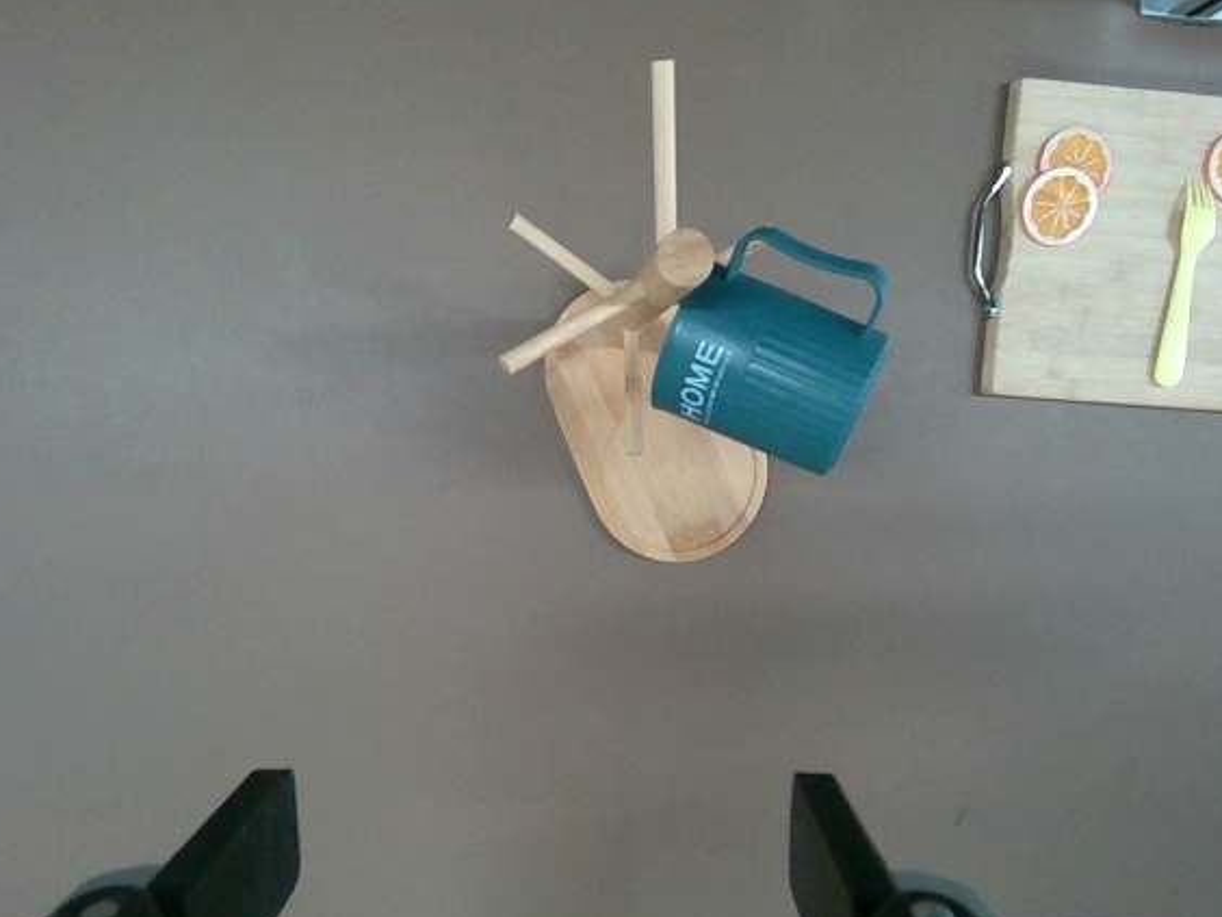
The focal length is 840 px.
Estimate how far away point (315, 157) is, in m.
0.601
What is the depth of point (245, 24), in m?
0.588
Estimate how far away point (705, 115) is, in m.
0.626
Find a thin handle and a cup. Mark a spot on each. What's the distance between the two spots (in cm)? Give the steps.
Thin handle: at (1006, 170), depth ≈ 63.9 cm
Cup: at (774, 371), depth ≈ 38.0 cm
Offset in the image plane ≈ 30.5 cm
Depth offset = 63.9 - 38.0 = 25.9 cm
Distance = sqrt(offset in the image plane^2 + depth offset^2) = sqrt(30.5^2 + 25.9^2) = 40.0 cm
